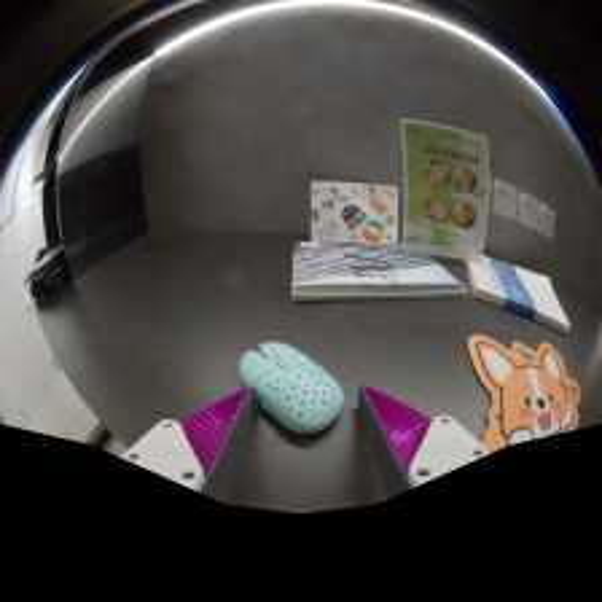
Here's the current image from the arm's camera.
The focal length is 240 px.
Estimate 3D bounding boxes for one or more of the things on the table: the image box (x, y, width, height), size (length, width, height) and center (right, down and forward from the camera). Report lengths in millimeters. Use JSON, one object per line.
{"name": "teal computer mouse", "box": [239, 341, 105, 94], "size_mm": [92, 52, 41], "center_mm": [-11, 73, 183]}

